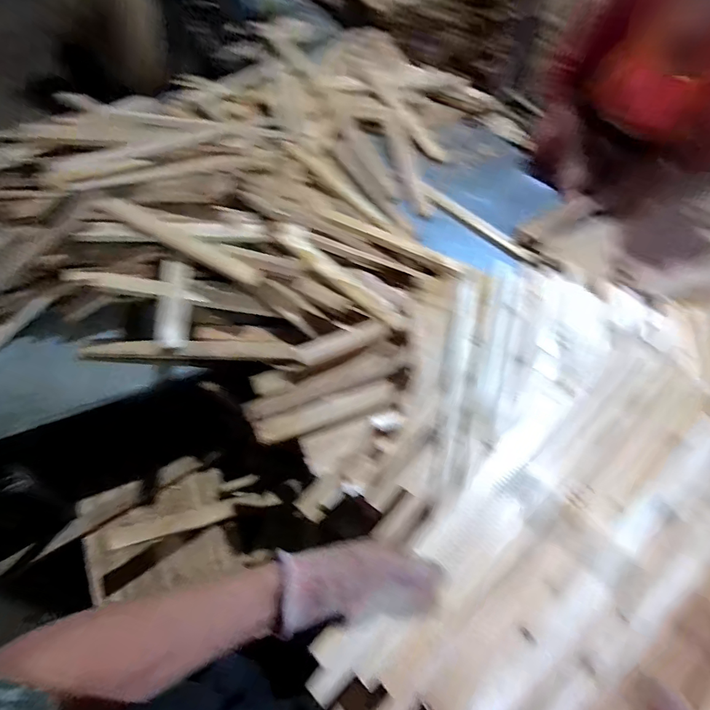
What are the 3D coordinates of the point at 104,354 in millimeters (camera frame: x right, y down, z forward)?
(-515, 1, 868)

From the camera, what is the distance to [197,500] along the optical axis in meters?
0.98

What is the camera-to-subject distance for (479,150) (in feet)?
5.23

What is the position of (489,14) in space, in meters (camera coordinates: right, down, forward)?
(0.649, -1.672, 2.373)

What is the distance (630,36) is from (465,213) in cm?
55.1

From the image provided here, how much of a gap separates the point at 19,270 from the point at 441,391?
902 millimetres

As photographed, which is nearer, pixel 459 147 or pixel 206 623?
pixel 206 623

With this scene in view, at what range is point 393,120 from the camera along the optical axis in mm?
1441

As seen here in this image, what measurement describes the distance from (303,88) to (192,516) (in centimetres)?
136.9

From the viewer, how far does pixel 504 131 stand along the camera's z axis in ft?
5.61

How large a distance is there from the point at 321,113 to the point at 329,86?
0.12 metres

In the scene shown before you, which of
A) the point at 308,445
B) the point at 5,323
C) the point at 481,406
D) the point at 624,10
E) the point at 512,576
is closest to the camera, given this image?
the point at 512,576

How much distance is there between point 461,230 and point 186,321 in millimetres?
837

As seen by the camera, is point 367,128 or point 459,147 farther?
point 459,147

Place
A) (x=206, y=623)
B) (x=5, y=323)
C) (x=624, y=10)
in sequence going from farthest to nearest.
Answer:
(x=624, y=10) > (x=5, y=323) > (x=206, y=623)

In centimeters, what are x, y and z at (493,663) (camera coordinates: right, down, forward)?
(11.2, 25.2, 35.1)

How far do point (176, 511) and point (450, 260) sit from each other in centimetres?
85.0

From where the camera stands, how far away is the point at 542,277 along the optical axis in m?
0.74

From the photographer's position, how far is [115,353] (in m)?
0.87

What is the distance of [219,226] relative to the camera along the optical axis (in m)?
0.99

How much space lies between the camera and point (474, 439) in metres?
0.55

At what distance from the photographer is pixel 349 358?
2.911 ft

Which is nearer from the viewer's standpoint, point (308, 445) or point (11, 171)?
point (308, 445)
